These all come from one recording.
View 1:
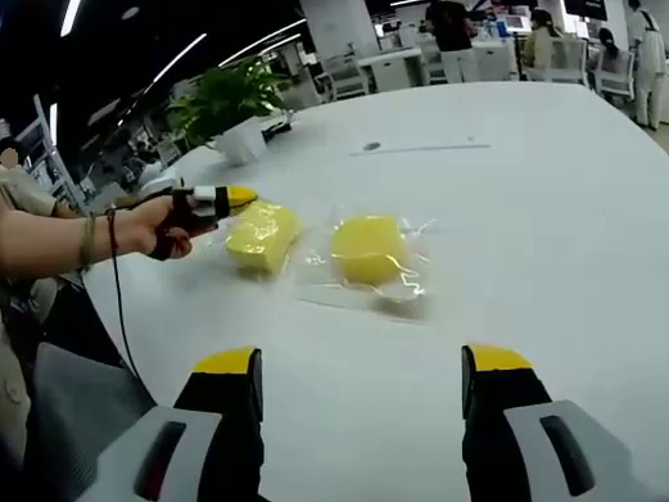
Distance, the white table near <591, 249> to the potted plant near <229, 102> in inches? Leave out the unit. 33.4
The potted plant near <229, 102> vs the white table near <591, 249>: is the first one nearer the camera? Nope.
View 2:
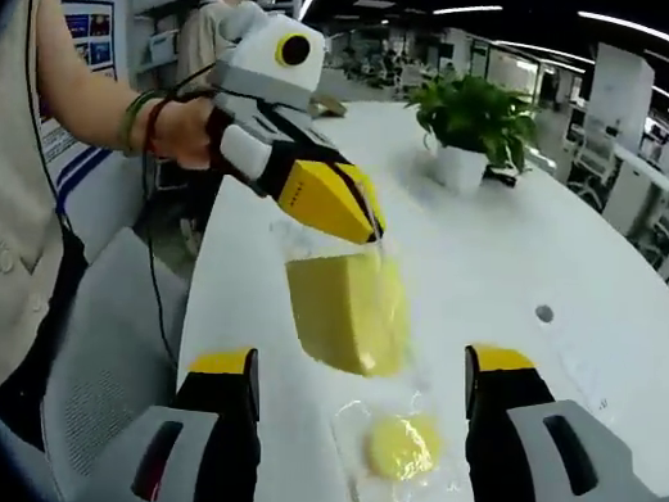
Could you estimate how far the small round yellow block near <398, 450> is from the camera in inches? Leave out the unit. 8.8
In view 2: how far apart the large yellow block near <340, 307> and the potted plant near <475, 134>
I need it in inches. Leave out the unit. 23.5
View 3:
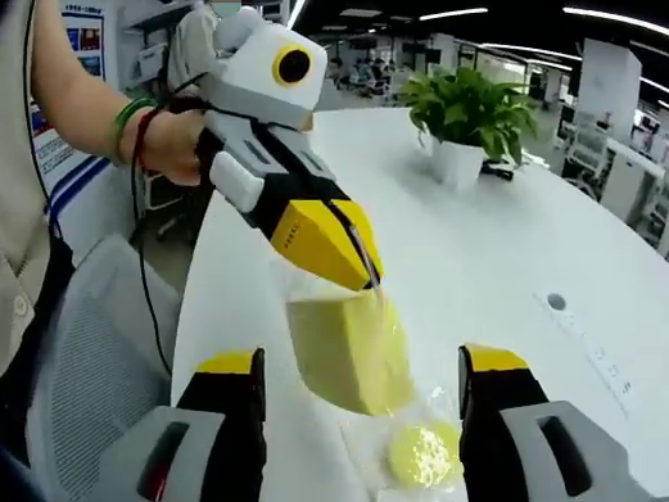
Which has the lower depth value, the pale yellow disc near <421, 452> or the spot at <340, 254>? spot at <340, 254>
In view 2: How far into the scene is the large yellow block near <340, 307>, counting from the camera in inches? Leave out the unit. 5.6
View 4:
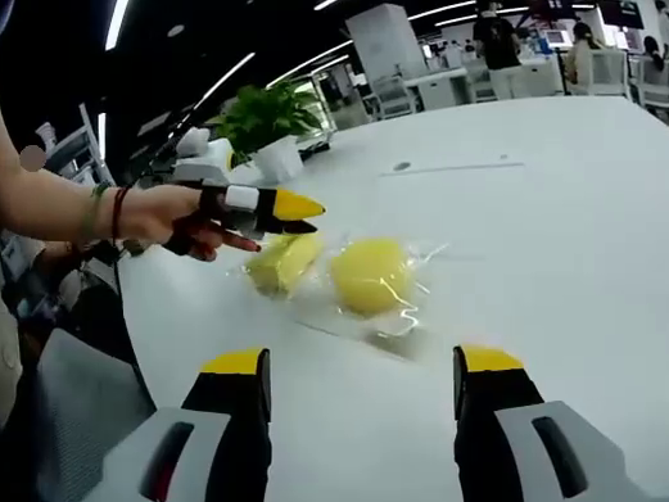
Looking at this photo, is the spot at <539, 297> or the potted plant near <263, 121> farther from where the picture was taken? potted plant near <263, 121>
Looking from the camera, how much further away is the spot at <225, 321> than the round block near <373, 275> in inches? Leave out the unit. 4.2
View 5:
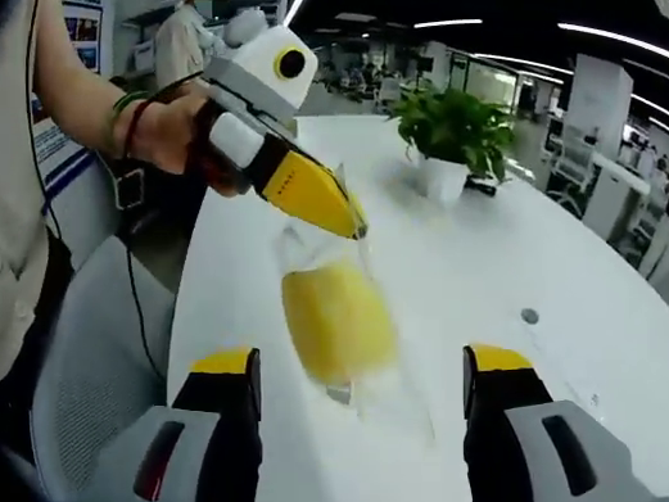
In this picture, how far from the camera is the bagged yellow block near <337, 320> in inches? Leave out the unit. 5.6
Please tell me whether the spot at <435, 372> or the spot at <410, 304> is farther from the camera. spot at <410, 304>
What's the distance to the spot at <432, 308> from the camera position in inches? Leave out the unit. 16.8
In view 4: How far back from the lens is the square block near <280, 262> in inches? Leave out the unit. 13.6
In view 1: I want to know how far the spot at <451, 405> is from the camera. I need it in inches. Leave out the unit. 6.7
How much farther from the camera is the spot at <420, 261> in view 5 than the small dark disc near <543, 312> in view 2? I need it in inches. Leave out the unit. 6.0
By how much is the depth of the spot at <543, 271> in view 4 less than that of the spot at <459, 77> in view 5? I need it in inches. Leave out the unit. 169.7
